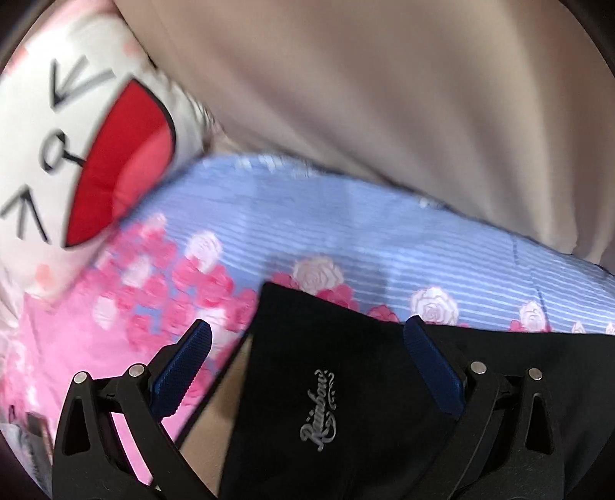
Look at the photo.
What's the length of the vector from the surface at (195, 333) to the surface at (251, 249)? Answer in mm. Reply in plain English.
Taking depth into account, the surface at (195, 333) and the surface at (251, 249) are 97 mm apart.
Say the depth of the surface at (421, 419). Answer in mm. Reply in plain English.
The image puts the surface at (421, 419) at a depth of 98 mm.
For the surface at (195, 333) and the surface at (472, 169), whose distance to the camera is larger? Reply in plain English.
When the surface at (195, 333) and the surface at (472, 169) are compared by camera distance, the farther is the surface at (472, 169).
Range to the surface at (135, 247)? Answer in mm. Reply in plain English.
The camera's distance to the surface at (135, 247) comes out to 201 mm.
